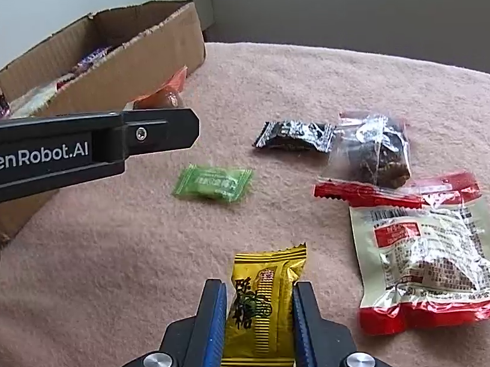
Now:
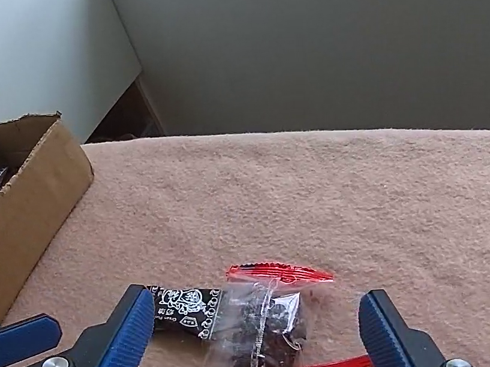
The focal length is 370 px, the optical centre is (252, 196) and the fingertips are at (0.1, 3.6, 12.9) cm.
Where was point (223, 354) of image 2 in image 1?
[341, 155]
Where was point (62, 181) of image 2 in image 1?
[185, 49]
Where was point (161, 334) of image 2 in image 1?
[278, 152]
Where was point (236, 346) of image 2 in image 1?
[353, 150]
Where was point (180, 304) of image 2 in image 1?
[301, 128]
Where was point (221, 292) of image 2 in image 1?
[333, 127]
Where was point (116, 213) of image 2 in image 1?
[230, 81]
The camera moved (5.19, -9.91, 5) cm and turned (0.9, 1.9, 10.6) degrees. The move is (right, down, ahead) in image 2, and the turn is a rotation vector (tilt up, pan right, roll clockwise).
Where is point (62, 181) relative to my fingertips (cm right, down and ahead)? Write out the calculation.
Same point in image 1: (185, 49)
Lens distortion: too large to triangulate
Estimated depth ≈ 25.3 cm
Right of the camera ≈ -14.4 cm
Down from the camera ≈ -1.2 cm
From the fingertips = (right, down, depth) − fingertips = (-14.4, -1.2, 25.3) − (0.1, 3.6, 12.9) = (-14.5, -4.8, 12.4) cm
Between the fingers? no
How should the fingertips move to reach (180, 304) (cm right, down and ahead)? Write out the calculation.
Same point in image 1: (301, 128)
Lens distortion: small
Without the rotation = (301, 128) rotated by (-0.9, -1.9, -10.6) degrees = (276, 128)
Disparity in y = 128 − 304 = -176 px
Pixels from centre = 128 − 196 = -68 px
Depth = (focal length × move down − pixels from centre × move ahead) ÷ disparity = (370 × (-9.91) − (-68) × 5) ÷ (-176) = (-3666.7 − (-340)) ÷ (-176) = -3326.7 ÷ (-176) = 18.9 cm
Right of the camera ≈ -3.9 cm
Down from the camera ≈ 5.7 cm
From the fingertips = (right, down, depth) − fingertips = (-3.9, 5.7, 18.9) − (0.1, 3.6, 12.9) = (-4.0, 2.1, 6.0) cm
Between the fingers? no
